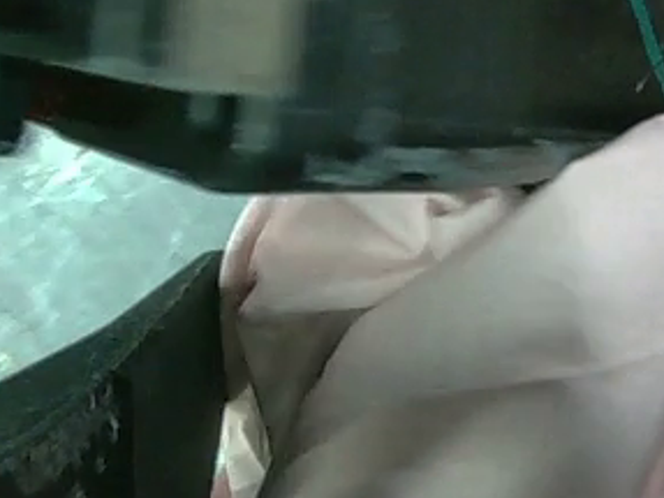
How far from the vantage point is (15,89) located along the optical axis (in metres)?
0.063

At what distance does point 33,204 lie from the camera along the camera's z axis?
0.581ft

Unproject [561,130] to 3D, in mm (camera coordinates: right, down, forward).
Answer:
(25, -13, 96)

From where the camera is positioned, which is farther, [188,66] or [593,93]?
[593,93]

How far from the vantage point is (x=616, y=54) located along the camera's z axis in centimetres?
10.4

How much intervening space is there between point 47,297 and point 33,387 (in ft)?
0.282

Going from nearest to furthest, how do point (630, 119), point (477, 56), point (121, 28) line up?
point (121, 28) → point (477, 56) → point (630, 119)

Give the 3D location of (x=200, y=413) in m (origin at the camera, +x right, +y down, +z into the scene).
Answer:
(-0.018, 0.022, 0.130)

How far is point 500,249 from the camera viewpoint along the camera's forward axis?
10.0 centimetres

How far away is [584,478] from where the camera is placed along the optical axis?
100mm

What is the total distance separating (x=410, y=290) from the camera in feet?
0.347

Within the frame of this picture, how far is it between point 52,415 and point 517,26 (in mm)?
58

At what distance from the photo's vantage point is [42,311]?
7.15 inches

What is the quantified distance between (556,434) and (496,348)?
0.011 meters

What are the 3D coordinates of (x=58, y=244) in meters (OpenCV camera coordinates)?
(-0.051, -0.001, 0.178)

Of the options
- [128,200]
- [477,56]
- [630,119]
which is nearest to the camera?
[477,56]

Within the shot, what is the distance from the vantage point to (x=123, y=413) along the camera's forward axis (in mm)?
99

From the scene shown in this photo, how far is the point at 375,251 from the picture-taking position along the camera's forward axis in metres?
0.114

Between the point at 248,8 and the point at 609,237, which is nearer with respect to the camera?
the point at 248,8

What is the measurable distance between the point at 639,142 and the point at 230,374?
6.8cm

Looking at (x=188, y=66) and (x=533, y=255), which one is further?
(x=533, y=255)

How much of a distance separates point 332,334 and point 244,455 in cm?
2.8
